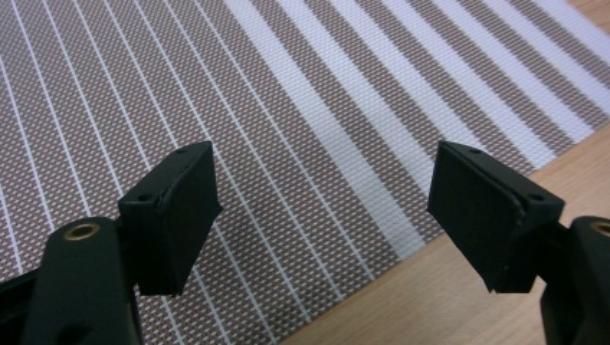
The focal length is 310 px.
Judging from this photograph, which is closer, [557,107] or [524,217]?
[524,217]

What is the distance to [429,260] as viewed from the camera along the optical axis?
0.367 feet

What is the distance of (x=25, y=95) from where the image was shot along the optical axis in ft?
0.439

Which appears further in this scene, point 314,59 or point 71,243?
point 314,59

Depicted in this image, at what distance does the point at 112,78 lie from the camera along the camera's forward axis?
0.137 metres

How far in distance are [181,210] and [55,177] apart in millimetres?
79

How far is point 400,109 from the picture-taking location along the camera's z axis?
132 mm

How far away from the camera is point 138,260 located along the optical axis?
0.241 feet

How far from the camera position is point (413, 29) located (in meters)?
0.149

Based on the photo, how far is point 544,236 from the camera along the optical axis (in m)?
0.072

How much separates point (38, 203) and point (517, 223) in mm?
157

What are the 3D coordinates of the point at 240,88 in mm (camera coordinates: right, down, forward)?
(-28, -37, 136)

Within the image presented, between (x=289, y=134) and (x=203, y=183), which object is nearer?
(x=203, y=183)

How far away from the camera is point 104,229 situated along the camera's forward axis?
0.067 m

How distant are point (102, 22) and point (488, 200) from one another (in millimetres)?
178

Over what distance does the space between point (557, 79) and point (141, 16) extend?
19.6 cm

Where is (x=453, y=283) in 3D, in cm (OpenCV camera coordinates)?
(5.2, 3.9, 10.9)

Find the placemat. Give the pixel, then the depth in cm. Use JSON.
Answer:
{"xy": [288, 108], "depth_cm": 13.2}
